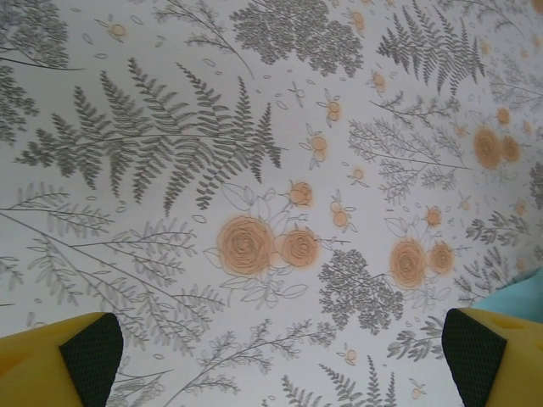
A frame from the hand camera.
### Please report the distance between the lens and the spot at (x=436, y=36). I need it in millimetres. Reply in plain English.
Approximately 342 mm.

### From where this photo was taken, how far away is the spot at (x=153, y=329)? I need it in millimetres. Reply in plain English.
Depth: 192 mm.

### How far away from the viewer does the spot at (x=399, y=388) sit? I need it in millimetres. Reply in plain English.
Looks like 260 mm.

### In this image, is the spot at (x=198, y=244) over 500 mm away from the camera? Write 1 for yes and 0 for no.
0

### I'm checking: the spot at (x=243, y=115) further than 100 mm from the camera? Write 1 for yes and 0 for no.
1

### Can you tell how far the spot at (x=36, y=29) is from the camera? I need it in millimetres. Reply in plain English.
The spot at (x=36, y=29) sits about 188 mm away.

